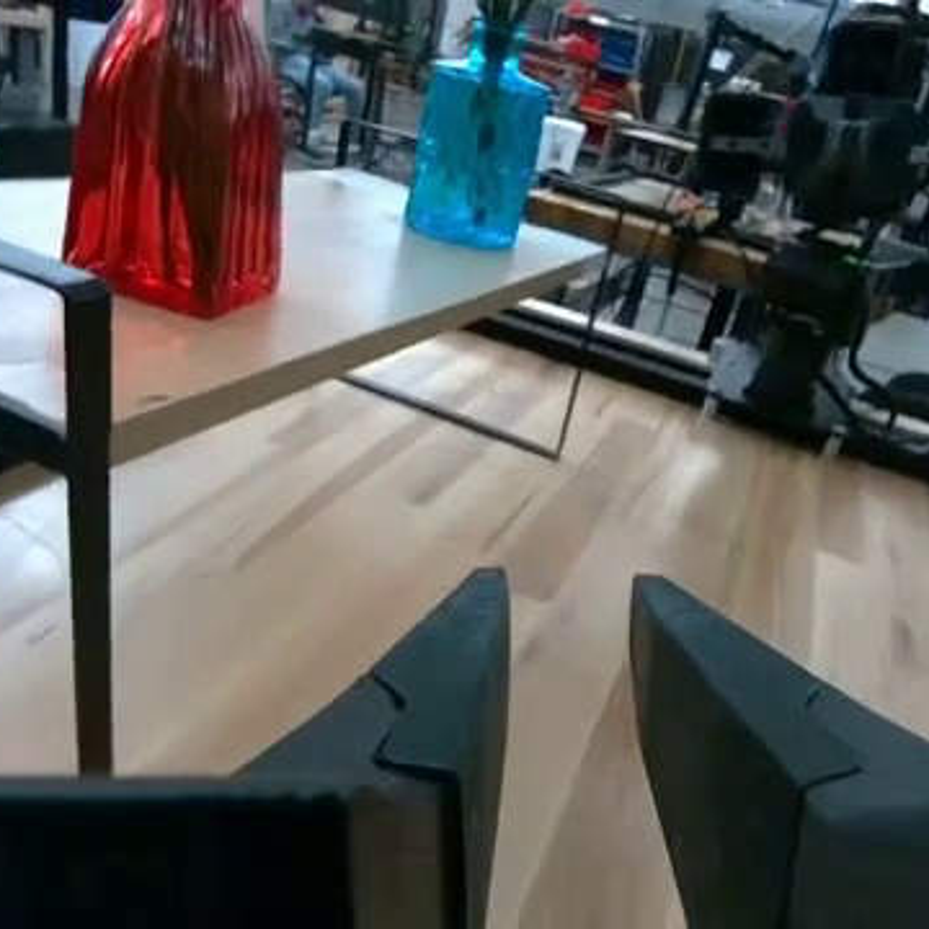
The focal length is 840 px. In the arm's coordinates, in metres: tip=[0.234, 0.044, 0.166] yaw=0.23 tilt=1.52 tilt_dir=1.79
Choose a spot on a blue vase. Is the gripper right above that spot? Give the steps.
Blue vase: at (489, 101)
Spot straight below the gripper: below the picture
Offset right in the picture ≈ -0.033 m
Offset up in the picture ≈ 0.366 m
Picture right, in the arm's axes = (cos(yaw), sin(yaw)) = (cos(0.23), sin(0.23)) = (0.974, 0.228)
Picture up, in the arm's axes = (-sin(yaw), cos(yaw)) = (-0.228, 0.974)
Move = offset right × picture right + offset up × picture up = -0.033 × (0.974, 0.228) + 0.366 × (-0.228, 0.974) = (-0.116, 0.349) m
New position = tip + move = (0.234, 0.044) + (-0.116, 0.349) = (0.118, 0.393) m
Length of the move = √((-0.116)² + 0.349²) = 0.368 m
Lined up (within 0.02 m)? 0.368 ≥ 0.02, so no
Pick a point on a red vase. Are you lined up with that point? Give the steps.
Red vase: at (174, 194)
Spot straight below the gripper: below the picture
Offset right in the picture ≈ -0.116 m
Offset up in the picture ≈ 0.169 m
Picture right, in the arm's axes = (cos(yaw), sin(yaw)) = (cos(0.23), sin(0.23)) = (0.974, 0.228)
Picture up, in the arm's axes = (-sin(yaw), cos(yaw)) = (-0.228, 0.974)
Move = offset right × picture right + offset up × picture up = -0.116 × (0.974, 0.228) + 0.169 × (-0.228, 0.974) = (-0.152, 0.138) m
New position = tip + move = (0.234, 0.044) + (-0.152, 0.138) = (0.082, 0.182) m
Length of the move = √((-0.152)² + 0.138²) = 0.205 m
Lined up (within 0.02 m)? 0.205 ≥ 0.02, so no
